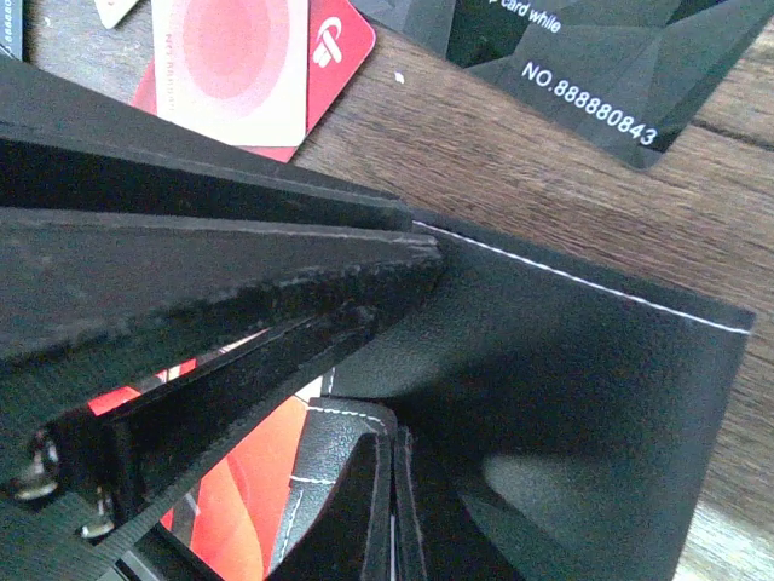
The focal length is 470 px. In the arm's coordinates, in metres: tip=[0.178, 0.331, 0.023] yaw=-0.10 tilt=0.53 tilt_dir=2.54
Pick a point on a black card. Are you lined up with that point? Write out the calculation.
Black card: at (622, 72)
Spot straight below the gripper: (398, 454)
Error right in the picture: about 0.036 m
Error up in the picture: about 0.072 m
Picture right, in the arm's axes = (cos(yaw), sin(yaw)) = (cos(-0.10), sin(-0.10)) = (0.995, -0.100)
Picture up, in the arm's axes = (-sin(yaw), cos(yaw)) = (0.100, 0.995)
Move = error right * picture right + error up * picture up = 0.036 * (0.995, -0.100) + 0.072 * (0.100, 0.995) = (0.043, 0.068) m
New position = tip + move = (0.178, 0.331) + (0.043, 0.068) = (0.221, 0.399) m
Distance to move = sqrt(0.043^2 + 0.068^2) = 0.080 m
Lined up (within 0.02 m)? 0.080 >= 0.02, so no
